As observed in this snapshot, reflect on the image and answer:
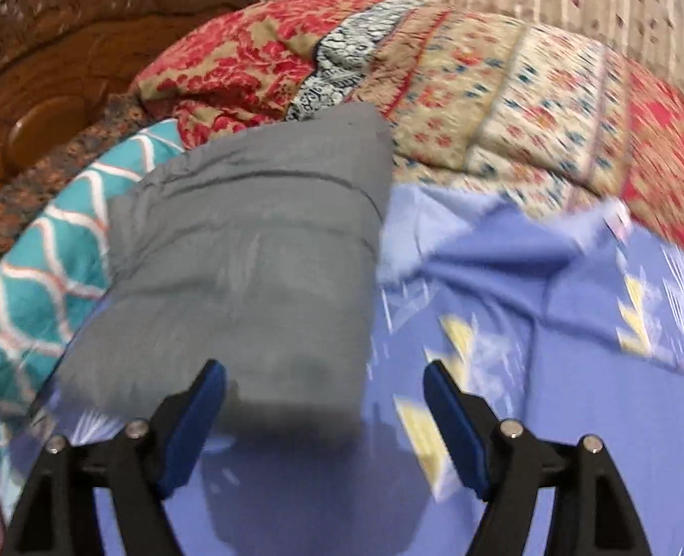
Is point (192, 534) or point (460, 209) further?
point (460, 209)

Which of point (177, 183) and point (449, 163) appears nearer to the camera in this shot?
point (177, 183)

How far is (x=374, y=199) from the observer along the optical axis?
258 mm

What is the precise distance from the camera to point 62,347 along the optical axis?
237mm

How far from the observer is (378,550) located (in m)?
0.152

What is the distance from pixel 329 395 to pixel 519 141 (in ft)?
1.140

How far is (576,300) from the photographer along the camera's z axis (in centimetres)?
23.5

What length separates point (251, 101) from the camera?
42.1cm

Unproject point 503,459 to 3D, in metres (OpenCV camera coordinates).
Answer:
(0.044, 0.048, 0.065)

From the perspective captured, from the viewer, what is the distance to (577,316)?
0.229 meters

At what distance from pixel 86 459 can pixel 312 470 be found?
0.167m

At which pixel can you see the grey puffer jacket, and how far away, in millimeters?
(243, 272), 196 millimeters

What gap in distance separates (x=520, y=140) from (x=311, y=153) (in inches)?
10.04

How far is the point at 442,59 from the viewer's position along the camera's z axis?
0.344 meters

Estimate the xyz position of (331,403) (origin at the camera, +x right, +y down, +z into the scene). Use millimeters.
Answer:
(-6, 74, 173)

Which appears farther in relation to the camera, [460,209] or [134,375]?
[460,209]

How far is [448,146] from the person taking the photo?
0.338 meters

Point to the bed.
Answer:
(573, 424)

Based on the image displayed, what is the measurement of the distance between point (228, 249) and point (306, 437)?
0.439ft
